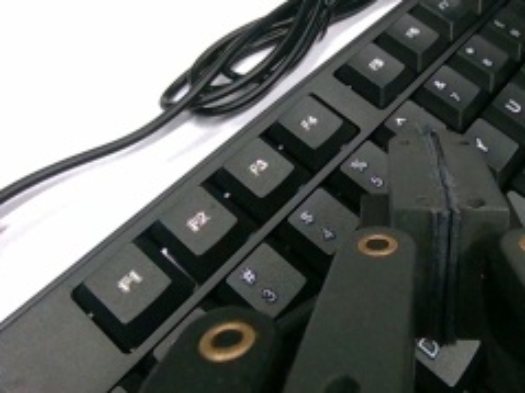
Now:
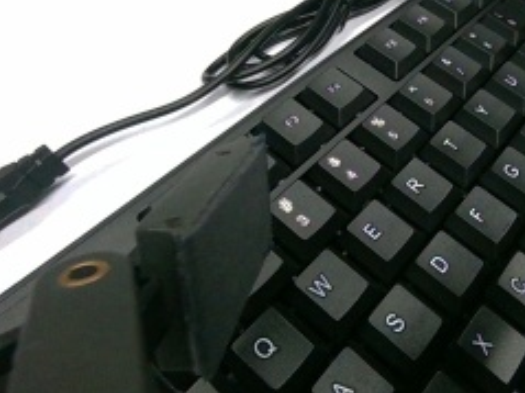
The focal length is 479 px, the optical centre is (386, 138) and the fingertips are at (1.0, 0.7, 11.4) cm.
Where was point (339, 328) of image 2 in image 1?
out of view
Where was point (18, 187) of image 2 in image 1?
out of view
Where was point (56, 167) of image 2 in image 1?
out of view
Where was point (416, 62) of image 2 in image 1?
[405, 85]
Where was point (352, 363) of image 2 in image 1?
out of view
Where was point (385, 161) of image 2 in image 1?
[367, 212]
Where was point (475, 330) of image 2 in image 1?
out of view
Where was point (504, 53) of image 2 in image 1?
[505, 72]
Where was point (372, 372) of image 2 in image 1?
out of view
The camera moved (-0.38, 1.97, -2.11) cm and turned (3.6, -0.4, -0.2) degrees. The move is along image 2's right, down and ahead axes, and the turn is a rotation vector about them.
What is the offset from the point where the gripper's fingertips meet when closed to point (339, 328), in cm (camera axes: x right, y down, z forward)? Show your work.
Same point in image 1: out of view, so can't triangulate
Depth by eye ~ 11.0 cm
Right of the camera = (x - centre x) * depth / focal length = (339 - 386) * 11.0 / 479 = -1.1 cm
Down from the camera = (y - centre y) * depth / focal length = (328 - 138) * 11.0 / 479 = 4.4 cm
Offset = (right, down, depth) - fingertips = (-1.1, 4.4, 11.0) - (1.0, 0.7, 11.4) = (-2.1, 3.7, -0.4) cm
Would closing now pinch that exact spot? no
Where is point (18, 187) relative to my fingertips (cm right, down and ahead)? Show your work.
Same point in image 1: out of view, so can't triangulate
Depth by eye ~ 13.1 cm
Right of the camera = (x - centre x) * depth / focal length = (18 - 386) * 13.1 / 479 = -10.1 cm
Down from the camera = (y - centre y) * depth / focal length = (187 - 138) * 13.1 / 479 = 1.3 cm
Offset = (right, down, depth) - fingertips = (-10.1, 1.3, 13.1) - (1.0, 0.7, 11.4) = (-11.1, 0.6, 1.7) cm
Would closing now pinch that exact spot? no
